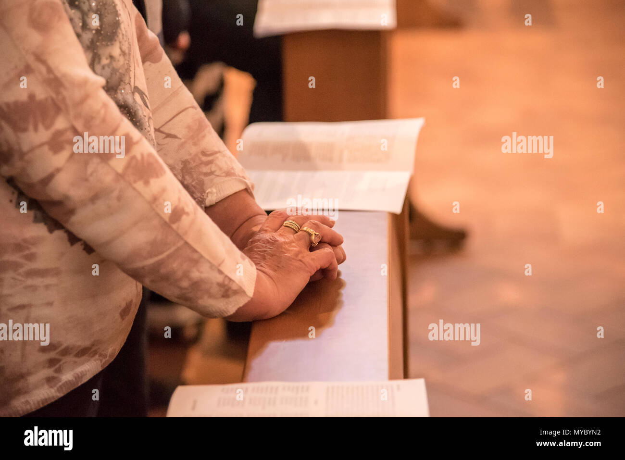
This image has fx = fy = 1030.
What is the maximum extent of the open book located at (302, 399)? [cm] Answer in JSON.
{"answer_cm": 29.0}
